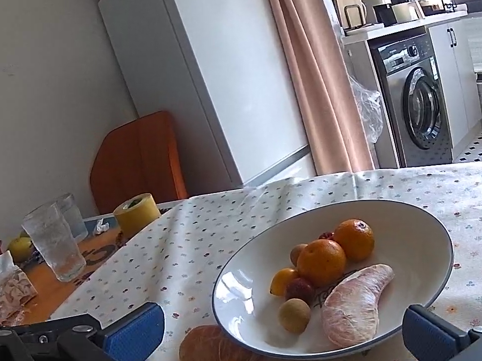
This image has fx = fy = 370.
Q1. How broad is the tan round fruit at column 294, row 314, in m?
A1. 0.024 m, roughly.

Q2. Of the white bowl and the yellow tape roll, which is a longer way from the camera?
A2. The yellow tape roll, by depth.

